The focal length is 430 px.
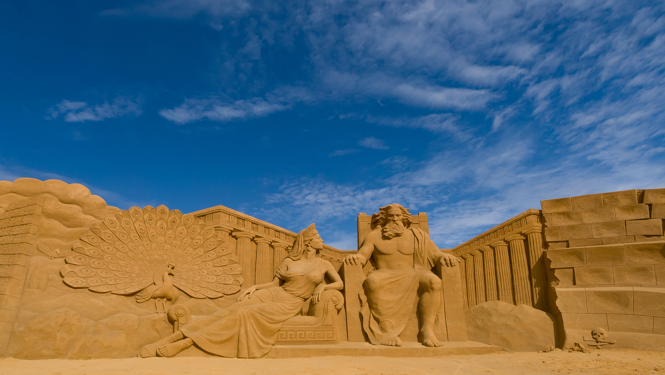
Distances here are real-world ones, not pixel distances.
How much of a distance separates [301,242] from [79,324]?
348 centimetres

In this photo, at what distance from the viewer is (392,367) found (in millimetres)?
5199

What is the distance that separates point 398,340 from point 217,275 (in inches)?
129

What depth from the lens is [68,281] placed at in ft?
20.3

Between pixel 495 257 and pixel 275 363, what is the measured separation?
1013cm

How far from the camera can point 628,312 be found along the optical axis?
23.7 ft

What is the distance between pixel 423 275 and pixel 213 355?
3363 millimetres

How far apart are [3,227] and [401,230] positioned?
6.17m

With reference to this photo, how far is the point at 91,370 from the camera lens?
15.6 feet

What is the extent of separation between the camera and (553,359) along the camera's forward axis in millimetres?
5883

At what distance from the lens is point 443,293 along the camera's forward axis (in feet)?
23.0

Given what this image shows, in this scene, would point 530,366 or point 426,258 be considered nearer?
point 530,366

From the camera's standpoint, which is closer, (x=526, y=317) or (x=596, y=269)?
(x=596, y=269)

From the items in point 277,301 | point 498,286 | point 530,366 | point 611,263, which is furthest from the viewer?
point 498,286

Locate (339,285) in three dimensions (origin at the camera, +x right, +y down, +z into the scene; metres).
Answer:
(0.11, 1.61, 7.07)

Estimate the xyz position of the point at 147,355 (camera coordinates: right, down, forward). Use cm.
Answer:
(-236, 215, 551)

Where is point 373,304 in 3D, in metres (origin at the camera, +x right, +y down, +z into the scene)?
(0.65, 1.86, 6.88)

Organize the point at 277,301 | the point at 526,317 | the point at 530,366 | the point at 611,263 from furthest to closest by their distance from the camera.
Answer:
the point at 526,317 > the point at 611,263 > the point at 277,301 > the point at 530,366

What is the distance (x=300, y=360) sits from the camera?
18.7 ft

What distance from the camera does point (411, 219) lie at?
7.83m

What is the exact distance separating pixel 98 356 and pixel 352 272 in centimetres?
380

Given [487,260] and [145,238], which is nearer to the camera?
[145,238]

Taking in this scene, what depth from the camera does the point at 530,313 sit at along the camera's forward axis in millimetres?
9867
